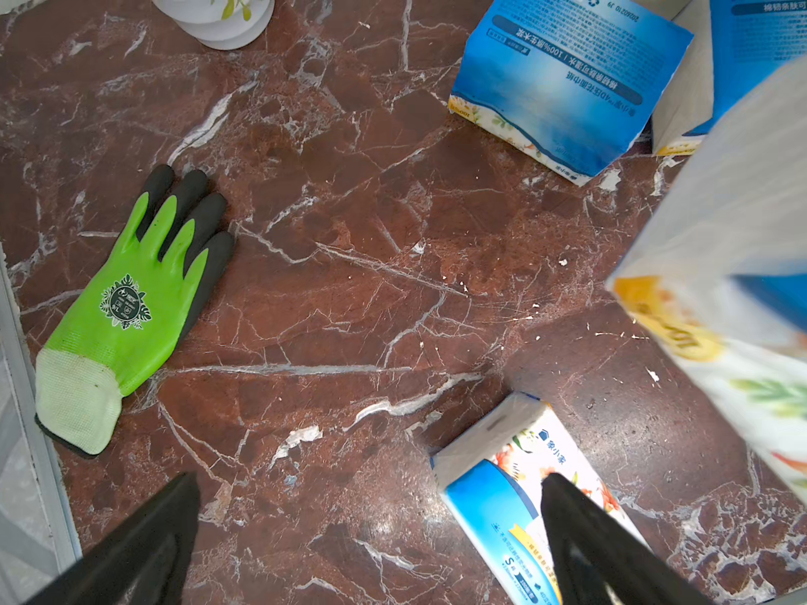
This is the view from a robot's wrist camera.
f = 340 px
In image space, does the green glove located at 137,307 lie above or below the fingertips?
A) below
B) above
B
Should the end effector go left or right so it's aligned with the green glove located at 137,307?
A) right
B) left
B
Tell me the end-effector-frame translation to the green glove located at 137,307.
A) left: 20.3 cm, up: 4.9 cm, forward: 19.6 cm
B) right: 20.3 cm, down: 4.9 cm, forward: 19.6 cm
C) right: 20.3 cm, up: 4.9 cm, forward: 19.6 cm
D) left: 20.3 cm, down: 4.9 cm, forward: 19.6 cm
D
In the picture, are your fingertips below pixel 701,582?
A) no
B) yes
A
